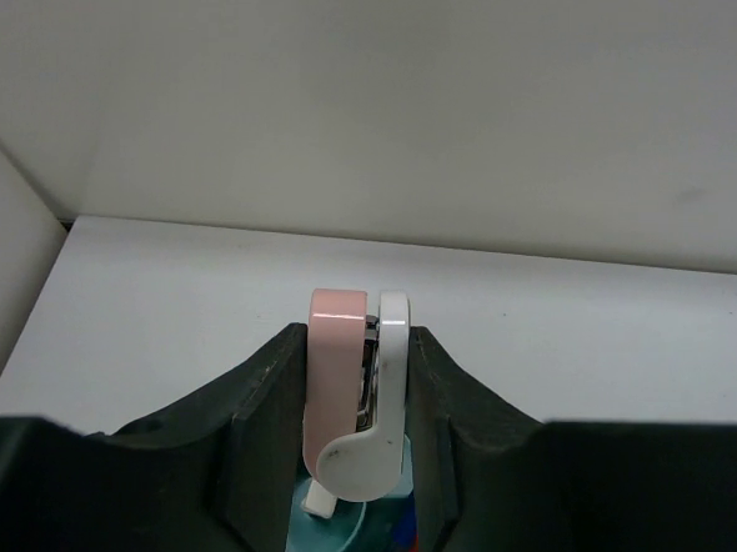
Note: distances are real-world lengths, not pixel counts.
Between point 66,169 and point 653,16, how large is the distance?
0.40m

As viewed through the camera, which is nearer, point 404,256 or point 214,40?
point 214,40

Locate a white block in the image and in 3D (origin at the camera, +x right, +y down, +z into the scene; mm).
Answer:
(319, 502), at (-23, 107, 228)

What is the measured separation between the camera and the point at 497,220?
37.9 cm

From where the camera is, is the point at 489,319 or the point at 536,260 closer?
the point at 489,319

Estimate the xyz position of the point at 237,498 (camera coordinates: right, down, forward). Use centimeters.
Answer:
(-2.0, 3.5, 7.5)

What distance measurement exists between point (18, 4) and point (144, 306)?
212mm

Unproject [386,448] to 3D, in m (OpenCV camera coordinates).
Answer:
(0.005, 0.049, 0.137)

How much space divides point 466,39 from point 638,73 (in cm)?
9.5

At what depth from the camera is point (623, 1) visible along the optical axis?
22.9 cm

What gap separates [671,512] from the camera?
0.03 m

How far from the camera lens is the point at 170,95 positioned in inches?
12.07

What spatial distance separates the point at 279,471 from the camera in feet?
0.35

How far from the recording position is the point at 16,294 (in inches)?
15.48

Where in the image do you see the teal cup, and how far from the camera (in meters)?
[335,541], 0.227 meters

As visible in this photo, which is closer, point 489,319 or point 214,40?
point 214,40

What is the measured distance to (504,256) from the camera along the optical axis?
0.41 metres

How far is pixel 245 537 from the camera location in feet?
0.26

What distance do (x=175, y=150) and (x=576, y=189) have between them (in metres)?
0.28
